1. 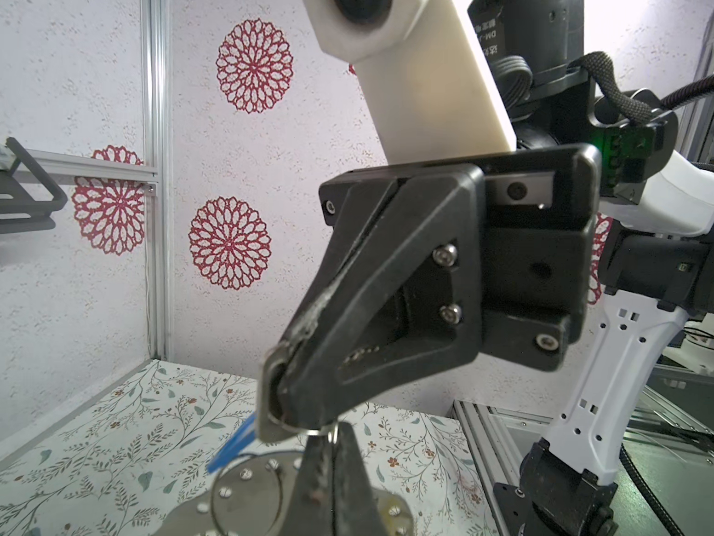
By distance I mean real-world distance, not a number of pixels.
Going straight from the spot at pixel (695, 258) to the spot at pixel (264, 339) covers 28 inches.
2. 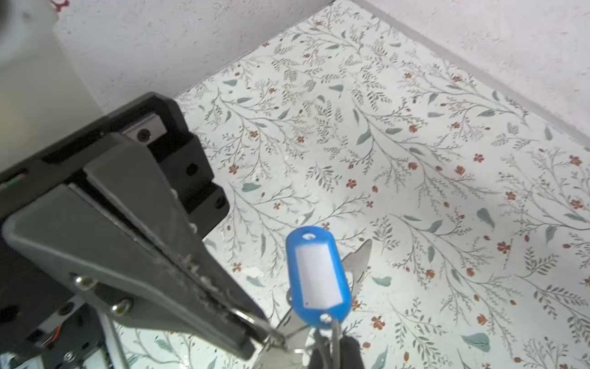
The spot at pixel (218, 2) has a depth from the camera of 26 inches.
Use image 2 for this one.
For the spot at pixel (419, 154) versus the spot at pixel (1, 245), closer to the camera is the spot at pixel (1, 245).
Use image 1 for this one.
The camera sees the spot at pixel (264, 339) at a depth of 30 inches.
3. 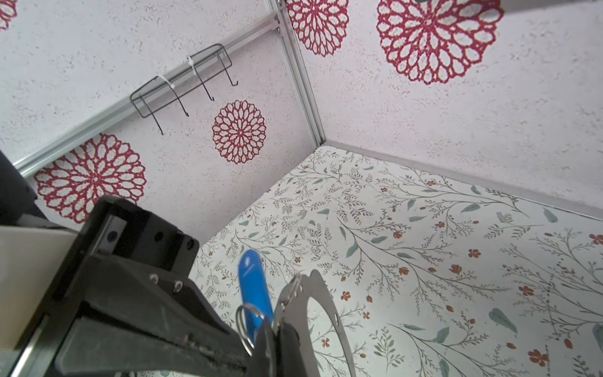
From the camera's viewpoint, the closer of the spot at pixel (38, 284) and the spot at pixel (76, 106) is the spot at pixel (38, 284).
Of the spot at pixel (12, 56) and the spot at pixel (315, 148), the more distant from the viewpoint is the spot at pixel (315, 148).
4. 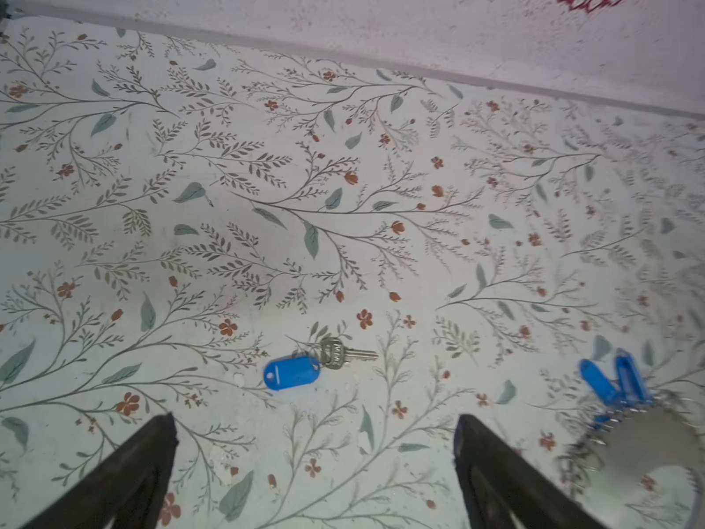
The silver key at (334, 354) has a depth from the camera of 11 inches.
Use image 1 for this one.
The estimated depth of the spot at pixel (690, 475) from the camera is 25 inches.
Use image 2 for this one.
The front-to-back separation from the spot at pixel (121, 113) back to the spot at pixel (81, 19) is 17 inches.
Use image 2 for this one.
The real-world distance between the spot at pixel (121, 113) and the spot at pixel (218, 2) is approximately 25 inches.
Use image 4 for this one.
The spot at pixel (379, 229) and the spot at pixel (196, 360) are 8 inches apart.
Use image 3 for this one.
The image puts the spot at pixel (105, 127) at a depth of 20 inches.
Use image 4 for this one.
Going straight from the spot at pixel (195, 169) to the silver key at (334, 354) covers 9 inches.
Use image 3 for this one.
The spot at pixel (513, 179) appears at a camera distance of 20 inches.
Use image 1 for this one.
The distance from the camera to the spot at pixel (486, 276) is 5 inches.
